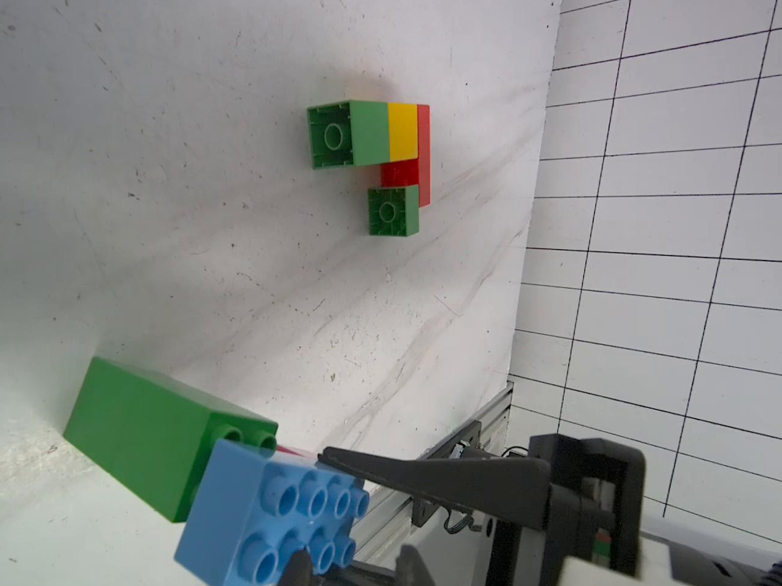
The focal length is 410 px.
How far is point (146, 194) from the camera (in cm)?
16.9
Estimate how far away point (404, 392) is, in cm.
40.2
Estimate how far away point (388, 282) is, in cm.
34.3
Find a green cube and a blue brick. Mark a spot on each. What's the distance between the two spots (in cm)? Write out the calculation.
Green cube: pixel (393, 203), depth ≈ 28.9 cm
Blue brick: pixel (271, 506), depth ≈ 10.8 cm
Difference across the image ≈ 14.1 cm
Depth difference = 28.9 - 10.8 = 18.1 cm
Straight-line distance = √(difference across the image² + depth difference²) = √(14.1² + 18.1²) = 22.9 cm
